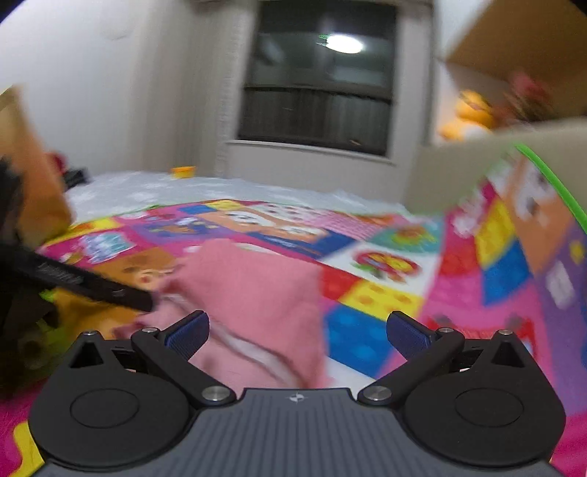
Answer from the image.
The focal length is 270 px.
Estimate depth: pixel (491, 99).
Answer:
3.4 ft.
What's the camera's distance to pixel (308, 39)?
Answer:
6.3 ft.
Which has the larger distance to the camera, pixel (191, 216) or pixel (179, 376)?
Answer:
Pixel (191, 216).
How far back from the lens is pixel (429, 39)?
Answer:
5.1 ft.
Compute the norm of the vector from pixel (429, 39) to pixel (191, 216).
Answer:
7.6 ft.
